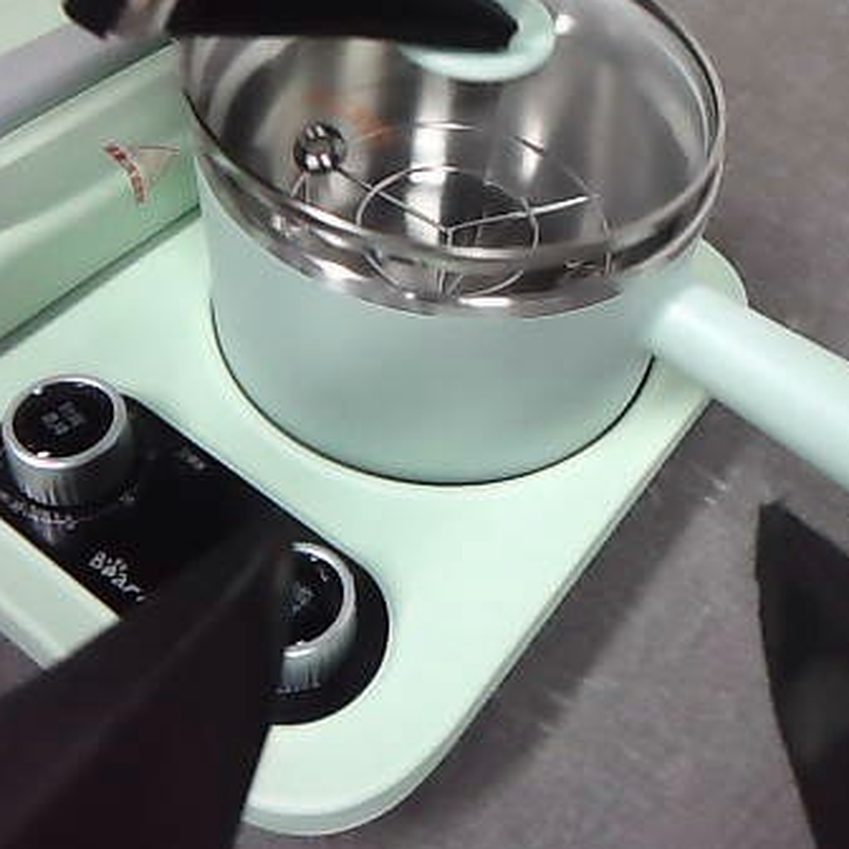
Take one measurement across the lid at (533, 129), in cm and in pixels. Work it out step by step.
Real size ~ 15.2 cm
Edge pixels: (231, 210), (715, 82)
Size in the image = sqrt((715 - 231)**2 + (210 - 82)**2) = 501 px
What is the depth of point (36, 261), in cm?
35.5
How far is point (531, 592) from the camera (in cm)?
32.8
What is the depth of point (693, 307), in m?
0.326
